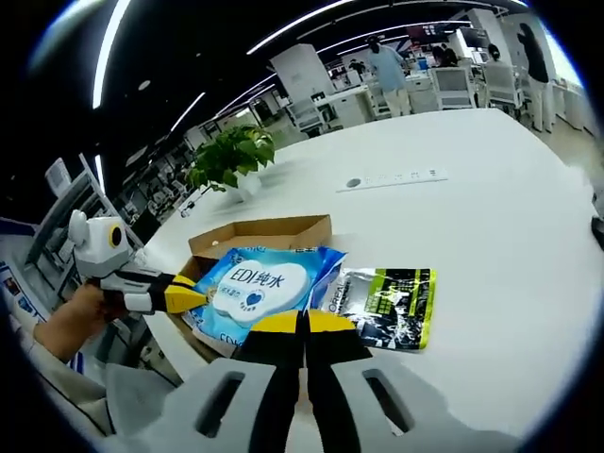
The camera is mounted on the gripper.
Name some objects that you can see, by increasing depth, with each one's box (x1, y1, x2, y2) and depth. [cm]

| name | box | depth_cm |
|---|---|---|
| blue wet wipes pack | [186, 247, 345, 344] | 17.7 |
| black green snack pouch | [321, 268, 436, 350] | 23.2 |
| white power strip | [336, 169, 448, 193] | 39.4 |
| brown cardboard box | [171, 215, 331, 361] | 41.4 |
| green potted plant | [188, 126, 275, 200] | 65.8 |
| white office chair | [367, 79, 390, 119] | 244.0 |
| white office chair | [287, 98, 325, 136] | 303.4 |

